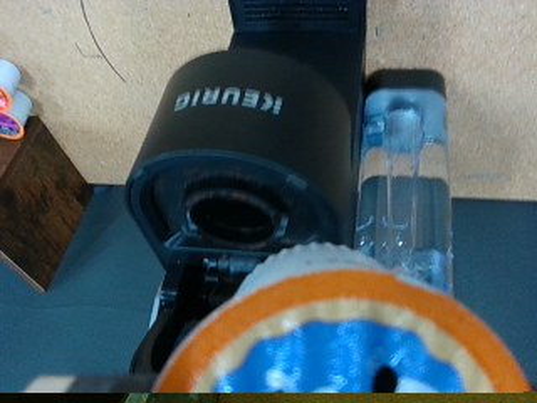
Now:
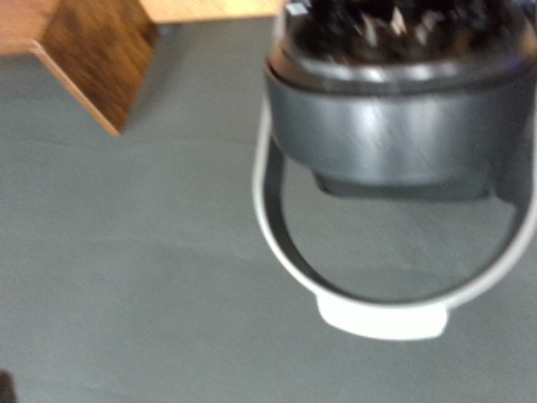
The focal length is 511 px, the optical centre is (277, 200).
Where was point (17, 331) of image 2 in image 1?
out of view
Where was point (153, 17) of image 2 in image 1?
[88, 180]
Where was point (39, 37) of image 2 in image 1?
out of view
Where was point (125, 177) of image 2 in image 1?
[46, 337]
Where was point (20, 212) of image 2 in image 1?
out of view
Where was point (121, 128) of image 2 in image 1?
[48, 285]
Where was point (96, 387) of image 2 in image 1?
out of view
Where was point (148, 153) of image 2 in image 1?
[70, 314]
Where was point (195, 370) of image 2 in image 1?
out of view
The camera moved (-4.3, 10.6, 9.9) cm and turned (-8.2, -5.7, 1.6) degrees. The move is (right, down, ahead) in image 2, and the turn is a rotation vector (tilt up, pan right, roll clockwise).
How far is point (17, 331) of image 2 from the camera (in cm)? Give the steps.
Same point in image 1: out of view, so can't triangulate
Estimated depth ≈ 50.3 cm
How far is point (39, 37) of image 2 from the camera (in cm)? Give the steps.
Same point in image 1: out of view, so can't triangulate
Estimated depth ≈ 50.6 cm
